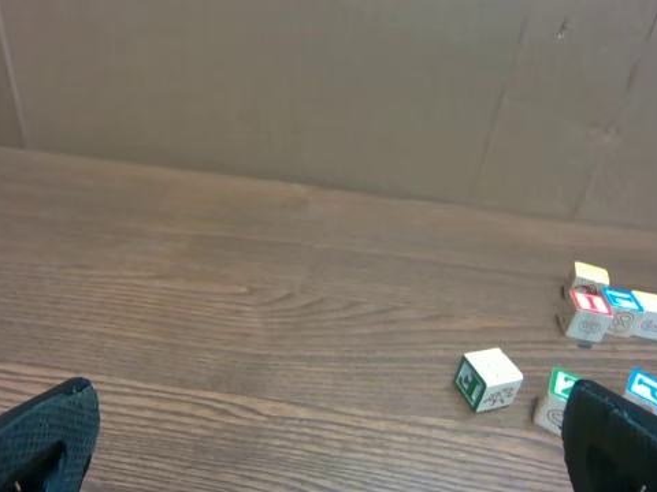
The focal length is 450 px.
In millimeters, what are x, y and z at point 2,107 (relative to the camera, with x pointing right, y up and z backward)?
(-455, 194, -611)

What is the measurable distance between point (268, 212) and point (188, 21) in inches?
9.89

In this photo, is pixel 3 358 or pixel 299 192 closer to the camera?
pixel 3 358

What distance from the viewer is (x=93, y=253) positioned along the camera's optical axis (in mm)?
418

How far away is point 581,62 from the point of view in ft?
1.706

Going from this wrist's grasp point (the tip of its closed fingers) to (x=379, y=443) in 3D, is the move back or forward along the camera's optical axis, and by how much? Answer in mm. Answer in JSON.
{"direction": "forward", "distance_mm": 182}

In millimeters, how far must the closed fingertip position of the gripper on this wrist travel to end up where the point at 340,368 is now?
241

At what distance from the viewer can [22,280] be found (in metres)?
0.373

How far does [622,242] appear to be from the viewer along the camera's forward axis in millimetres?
569

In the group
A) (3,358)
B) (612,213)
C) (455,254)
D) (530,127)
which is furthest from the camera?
(612,213)

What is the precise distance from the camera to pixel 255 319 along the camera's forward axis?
0.365m

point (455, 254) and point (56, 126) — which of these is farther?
point (56, 126)

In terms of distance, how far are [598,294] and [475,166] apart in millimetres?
246

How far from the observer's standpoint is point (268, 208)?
1.787 ft

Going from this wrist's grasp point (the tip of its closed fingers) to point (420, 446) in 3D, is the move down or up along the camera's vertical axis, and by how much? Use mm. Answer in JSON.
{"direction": "down", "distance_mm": 92}

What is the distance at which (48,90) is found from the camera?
593mm

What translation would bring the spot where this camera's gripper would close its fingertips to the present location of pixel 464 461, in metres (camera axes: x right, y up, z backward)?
(0.086, -0.100, -0.179)

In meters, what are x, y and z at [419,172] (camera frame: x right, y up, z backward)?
(0.123, 0.099, -0.602)

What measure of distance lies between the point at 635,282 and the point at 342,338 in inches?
13.87

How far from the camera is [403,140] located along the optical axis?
0.581m

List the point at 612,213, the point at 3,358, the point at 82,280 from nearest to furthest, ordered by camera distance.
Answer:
the point at 3,358, the point at 82,280, the point at 612,213

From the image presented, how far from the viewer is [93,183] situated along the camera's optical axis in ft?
1.808

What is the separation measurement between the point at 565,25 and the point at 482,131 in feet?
0.471

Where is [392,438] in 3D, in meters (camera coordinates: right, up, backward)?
(0.041, -0.122, -0.282)

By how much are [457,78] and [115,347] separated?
0.471 meters

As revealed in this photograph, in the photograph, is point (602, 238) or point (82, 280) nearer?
point (82, 280)

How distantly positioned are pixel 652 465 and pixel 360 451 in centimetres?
22.7
